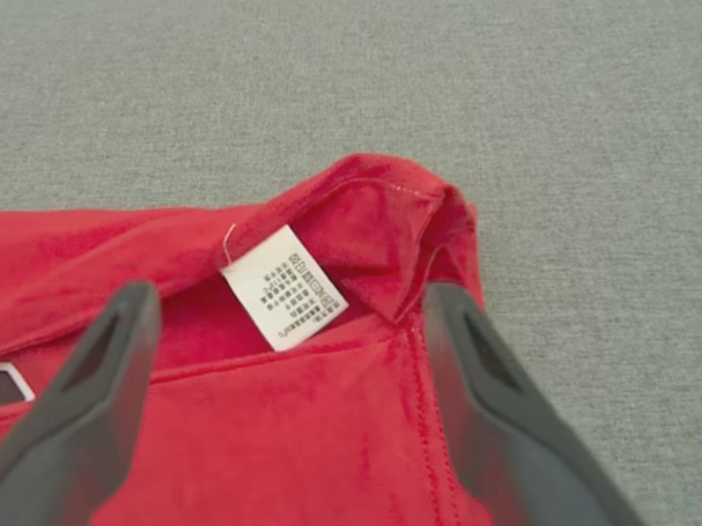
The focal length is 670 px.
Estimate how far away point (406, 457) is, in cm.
17.5
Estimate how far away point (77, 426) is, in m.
0.08
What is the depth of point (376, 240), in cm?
19.9
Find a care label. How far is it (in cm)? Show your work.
Position in the image: (284, 285)
Opposite edges: (252, 246), (314, 334)
Span in pixels = √((314 − 252)² + (334 − 246)²) = 108 px
Real span ≈ 3.1 cm
Depth = focal length × real span ÷ span in pixels = 670 × 3.1 ÷ 108 = 19.2 cm
